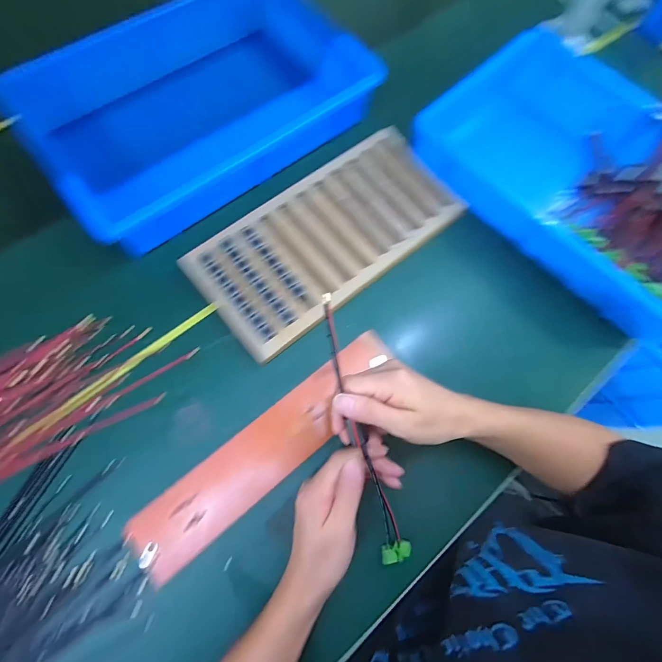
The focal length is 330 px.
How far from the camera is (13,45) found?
133.7cm

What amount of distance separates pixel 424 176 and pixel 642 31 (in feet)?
1.826

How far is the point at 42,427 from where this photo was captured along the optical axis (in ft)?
1.256

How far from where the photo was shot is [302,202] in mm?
465

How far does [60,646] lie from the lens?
0.322 meters

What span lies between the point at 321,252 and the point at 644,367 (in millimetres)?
868

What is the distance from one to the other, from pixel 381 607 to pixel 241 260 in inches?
16.90

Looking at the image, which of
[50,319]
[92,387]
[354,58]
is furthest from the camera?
[50,319]

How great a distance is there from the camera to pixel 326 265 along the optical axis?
439 millimetres

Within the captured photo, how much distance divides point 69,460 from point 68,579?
0.115 m

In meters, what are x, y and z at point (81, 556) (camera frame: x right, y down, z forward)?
(-0.259, 0.234, 0.348)

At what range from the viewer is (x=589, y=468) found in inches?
13.15

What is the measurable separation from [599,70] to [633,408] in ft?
2.701

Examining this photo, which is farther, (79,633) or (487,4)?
(487,4)

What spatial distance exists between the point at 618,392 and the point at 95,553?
1.159 metres

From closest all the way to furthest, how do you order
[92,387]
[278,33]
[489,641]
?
[489,641]
[92,387]
[278,33]

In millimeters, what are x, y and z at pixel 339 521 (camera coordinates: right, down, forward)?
(8, 174, 306)

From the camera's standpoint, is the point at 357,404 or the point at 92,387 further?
the point at 92,387

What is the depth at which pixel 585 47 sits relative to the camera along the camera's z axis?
2.012 ft

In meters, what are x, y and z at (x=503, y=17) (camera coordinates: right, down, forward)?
(0.363, -0.660, 0.705)

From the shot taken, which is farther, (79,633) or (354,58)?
(354,58)

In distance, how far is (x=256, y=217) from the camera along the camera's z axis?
450mm

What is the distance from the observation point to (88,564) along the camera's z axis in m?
0.347
